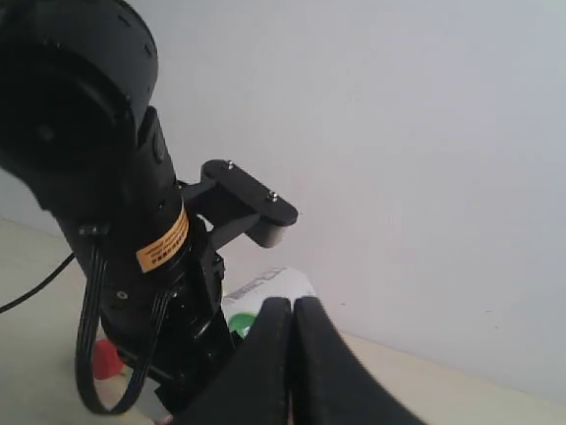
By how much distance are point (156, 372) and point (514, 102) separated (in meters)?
0.527

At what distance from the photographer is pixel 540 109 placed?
0.599 meters

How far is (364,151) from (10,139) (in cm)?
54.7

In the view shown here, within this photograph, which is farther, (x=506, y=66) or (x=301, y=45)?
(x=301, y=45)

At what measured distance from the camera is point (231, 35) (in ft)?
2.309

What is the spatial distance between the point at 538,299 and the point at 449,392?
17.3 cm

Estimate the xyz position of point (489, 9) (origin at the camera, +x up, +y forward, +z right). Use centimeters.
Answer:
(24.9, 58.9, 25.4)

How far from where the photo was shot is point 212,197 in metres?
0.338

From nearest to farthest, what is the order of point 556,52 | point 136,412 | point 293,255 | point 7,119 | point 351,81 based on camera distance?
point 7,119 < point 136,412 < point 556,52 < point 351,81 < point 293,255

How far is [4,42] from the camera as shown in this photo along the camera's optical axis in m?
0.171

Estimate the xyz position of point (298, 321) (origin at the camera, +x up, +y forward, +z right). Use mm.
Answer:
(-23, 101, 3)

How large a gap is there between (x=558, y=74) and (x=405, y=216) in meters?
0.258

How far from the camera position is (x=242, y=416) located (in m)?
0.069

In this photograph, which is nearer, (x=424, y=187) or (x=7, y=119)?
(x=7, y=119)

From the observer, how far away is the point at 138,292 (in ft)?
0.894

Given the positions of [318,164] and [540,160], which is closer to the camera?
[540,160]

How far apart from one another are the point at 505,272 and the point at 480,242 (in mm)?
52

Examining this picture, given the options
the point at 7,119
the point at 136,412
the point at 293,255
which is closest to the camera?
the point at 7,119

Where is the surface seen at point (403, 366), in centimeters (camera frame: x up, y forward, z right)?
(-21.9, 70.1, 17.2)

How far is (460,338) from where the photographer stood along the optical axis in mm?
706

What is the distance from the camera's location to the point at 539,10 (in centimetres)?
57.3

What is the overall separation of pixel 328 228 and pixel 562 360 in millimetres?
363

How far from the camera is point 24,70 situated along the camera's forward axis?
17.4 centimetres
